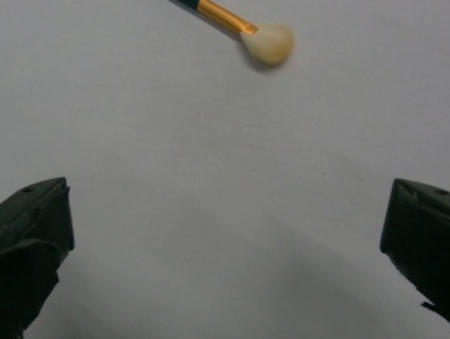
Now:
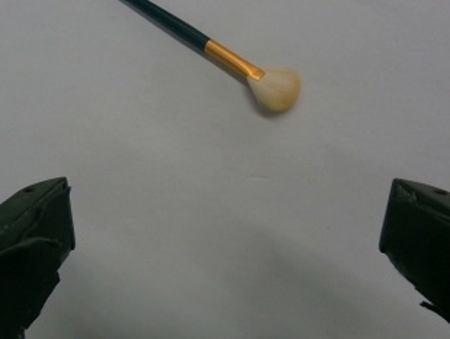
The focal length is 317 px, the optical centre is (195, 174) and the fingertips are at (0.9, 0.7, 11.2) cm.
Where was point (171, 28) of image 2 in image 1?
out of view
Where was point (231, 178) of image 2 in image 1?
[226, 129]
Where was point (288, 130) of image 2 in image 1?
[282, 82]
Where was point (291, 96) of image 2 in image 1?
[284, 49]
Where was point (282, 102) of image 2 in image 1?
[276, 55]
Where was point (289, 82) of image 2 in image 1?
[282, 36]
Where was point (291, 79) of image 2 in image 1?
[284, 34]
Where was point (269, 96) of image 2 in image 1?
[263, 49]
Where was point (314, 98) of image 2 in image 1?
[307, 52]
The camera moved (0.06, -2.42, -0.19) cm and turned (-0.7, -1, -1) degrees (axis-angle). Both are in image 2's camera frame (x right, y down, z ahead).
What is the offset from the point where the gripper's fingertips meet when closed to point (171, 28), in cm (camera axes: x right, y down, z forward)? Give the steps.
In image 1: out of view, so can't triangulate
Estimated depth: about 17.9 cm
Right of the camera = (x - centre x) * depth / focal length = (171 - 195) * 17.9 / 317 = -1.4 cm
Down from the camera = (y - centre y) * depth / focal length = (28 - 174) * 17.9 / 317 = -8.2 cm
From the fingertips = (right, down, depth) - fingertips = (-1.4, -8.2, 17.9) - (0.9, 0.7, 11.2) = (-2.3, -8.9, 6.7) cm
Between the fingers? no
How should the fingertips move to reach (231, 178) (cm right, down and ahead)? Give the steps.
In image 1: (226, 129)
Lens distortion: small
Corrected for the turn = (226, 129) rotated by (0.7, 1, 1) degrees = (232, 126)
Parallax in y = 126 - 178 = -52 px
Pixels from centre = 126 - 174 = -48 px
Depth = (focal length * move down - pixels from centre * move ahead) / parallax = (317 * (-2.42) - (-48) * (-0.19)) / (-52) = (-767.14 - 9.12) / (-52) = -776.26 / (-52) = 14.9 cm
Right of the camera = (x - centre x) * depth / focal length = (231 - 195) * 14.9 / 317 = 1.7 cm
Down from the camera = (y - centre y) * depth / focal length = (178 - 174) * 14.9 / 317 = 0.2 cm
From the fingertips = (right, down, depth) - fingertips = (1.7, 0.2, 14.9) - (0.9, 0.7, 11.2) = (0.8, -0.5, 3.7) cm
Between the fingers? no
